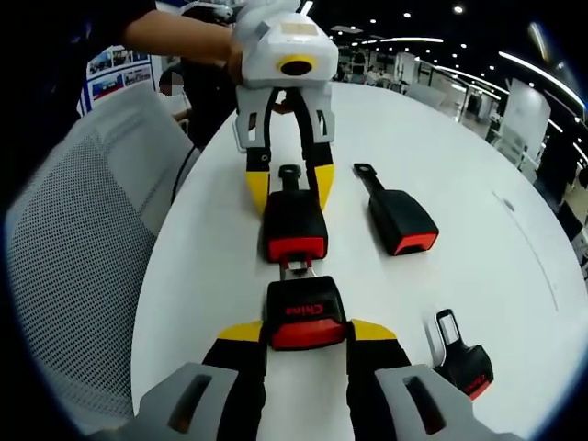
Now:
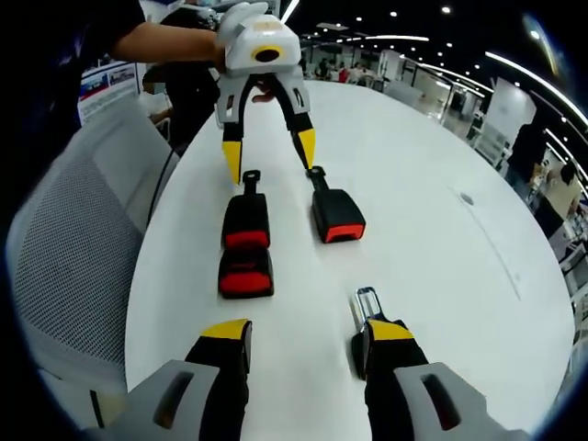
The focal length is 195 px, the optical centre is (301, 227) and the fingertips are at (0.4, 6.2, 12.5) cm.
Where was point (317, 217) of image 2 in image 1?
[382, 223]
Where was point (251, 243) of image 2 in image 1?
[303, 253]
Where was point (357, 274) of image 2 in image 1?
[432, 293]
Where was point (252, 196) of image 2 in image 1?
[295, 192]
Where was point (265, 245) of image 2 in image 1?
[320, 256]
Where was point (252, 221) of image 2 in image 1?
[300, 225]
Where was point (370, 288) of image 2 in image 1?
[449, 310]
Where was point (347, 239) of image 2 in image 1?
[416, 250]
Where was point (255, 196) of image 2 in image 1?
[300, 192]
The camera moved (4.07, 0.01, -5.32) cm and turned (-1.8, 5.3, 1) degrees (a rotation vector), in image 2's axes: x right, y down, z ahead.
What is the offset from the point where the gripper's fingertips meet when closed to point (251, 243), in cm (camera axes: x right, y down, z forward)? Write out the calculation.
Match in image 1: (303, 253)
Lens distortion: small
Without the rotation = (303, 253) rotated by (1.8, -5.3, -1) degrees = (285, 247)
Disparity in x = 285 - 251 = 34 px
Pixels from centre = 285 - 301 = -16 px
Depth = (focal length * move right - pixels from centre * move ahead) / disparity = (195 * 4.07 - (-16) * (-5.32)) / 34 = (793.65 - 85.12) / 34 = 708.53 / 34 = 20.8 cm
Right of the camera: about -5.5 cm
Down from the camera: about 1.8 cm
From the fingertips = (right, down, depth) - fingertips = (-5.5, 1.8, 20.8) - (0.4, 6.2, 12.5) = (-5.9, -4.4, 8.3) cm
Would the fingertips close on that exact spot? no
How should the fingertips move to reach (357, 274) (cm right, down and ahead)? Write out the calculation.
Match in image 1: (432, 293)
Lens distortion: too large to triangulate
Estimated depth: about 20.3 cm
Right of the camera: about 6.2 cm
Down from the camera: about 5.2 cm
From the fingertips = (right, down, depth) - fingertips = (6.2, 5.2, 20.3) - (0.4, 6.2, 12.5) = (5.8, -1.0, 7.8) cm
Would the fingertips close on that exact spot? no
